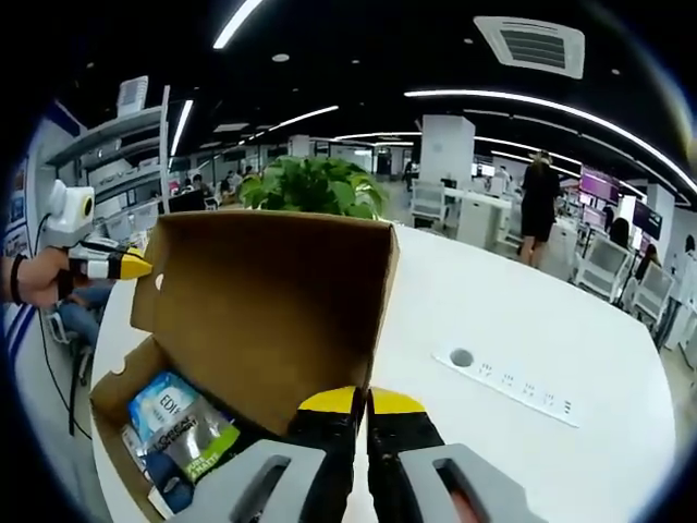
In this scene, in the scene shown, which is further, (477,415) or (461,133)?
(461,133)

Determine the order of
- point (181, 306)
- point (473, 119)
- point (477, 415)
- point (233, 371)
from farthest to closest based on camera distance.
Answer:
point (473, 119) → point (477, 415) → point (181, 306) → point (233, 371)

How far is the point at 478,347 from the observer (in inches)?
13.77

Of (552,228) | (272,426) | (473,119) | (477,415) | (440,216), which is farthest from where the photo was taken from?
(473,119)

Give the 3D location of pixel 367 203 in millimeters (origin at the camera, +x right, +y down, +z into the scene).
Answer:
(20, -181, 519)

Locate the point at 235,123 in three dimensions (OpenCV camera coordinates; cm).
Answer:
(-301.6, -383.9, 407.1)

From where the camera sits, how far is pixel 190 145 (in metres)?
4.016

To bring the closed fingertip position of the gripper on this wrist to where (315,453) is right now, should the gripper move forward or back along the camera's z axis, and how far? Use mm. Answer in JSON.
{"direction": "back", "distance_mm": 75}

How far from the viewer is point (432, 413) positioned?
246 mm

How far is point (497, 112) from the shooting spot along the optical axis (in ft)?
10.637

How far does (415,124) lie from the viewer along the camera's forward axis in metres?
4.650

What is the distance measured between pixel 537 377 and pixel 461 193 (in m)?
3.098

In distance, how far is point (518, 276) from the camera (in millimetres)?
605

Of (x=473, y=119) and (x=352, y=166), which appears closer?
(x=352, y=166)

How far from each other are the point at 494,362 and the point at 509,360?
32 millimetres

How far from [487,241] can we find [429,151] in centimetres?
325.9

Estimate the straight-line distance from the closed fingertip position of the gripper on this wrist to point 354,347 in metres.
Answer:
0.025

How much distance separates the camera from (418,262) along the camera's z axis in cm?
66.2

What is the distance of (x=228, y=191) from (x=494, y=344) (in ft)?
20.091

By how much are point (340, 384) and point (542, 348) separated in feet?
1.376

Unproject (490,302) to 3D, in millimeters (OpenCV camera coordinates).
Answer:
(306, 51, 473)

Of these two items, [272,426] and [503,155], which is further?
[503,155]

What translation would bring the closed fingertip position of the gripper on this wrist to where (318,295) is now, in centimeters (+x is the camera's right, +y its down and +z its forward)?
(-3.9, -4.5, 2.9)

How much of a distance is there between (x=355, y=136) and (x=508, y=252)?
15.494 ft

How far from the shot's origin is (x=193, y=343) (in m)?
0.185

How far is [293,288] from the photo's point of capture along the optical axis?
0.164 meters

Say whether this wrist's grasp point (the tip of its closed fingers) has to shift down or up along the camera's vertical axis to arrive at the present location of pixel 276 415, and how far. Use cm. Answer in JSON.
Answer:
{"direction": "down", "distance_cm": 4.9}
